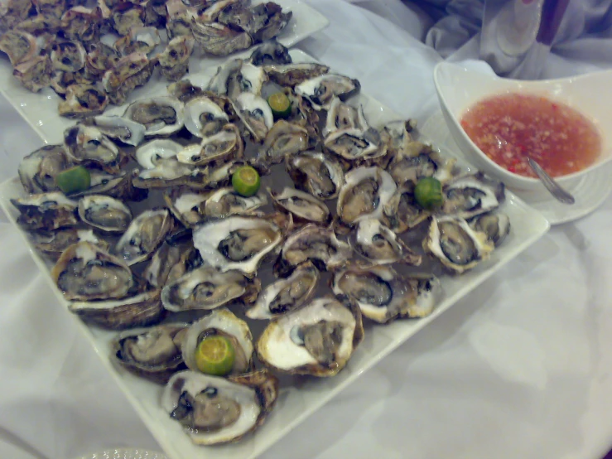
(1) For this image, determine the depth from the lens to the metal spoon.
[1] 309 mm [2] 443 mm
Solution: [2] 443 mm
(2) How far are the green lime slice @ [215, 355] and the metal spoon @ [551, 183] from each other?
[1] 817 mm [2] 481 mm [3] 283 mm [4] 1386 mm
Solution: [3] 283 mm
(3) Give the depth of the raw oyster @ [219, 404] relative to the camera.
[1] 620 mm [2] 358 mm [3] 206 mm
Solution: [2] 358 mm
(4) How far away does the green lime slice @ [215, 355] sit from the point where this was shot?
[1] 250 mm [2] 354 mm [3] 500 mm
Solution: [2] 354 mm
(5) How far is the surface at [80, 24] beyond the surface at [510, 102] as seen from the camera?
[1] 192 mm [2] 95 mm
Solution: [2] 95 mm
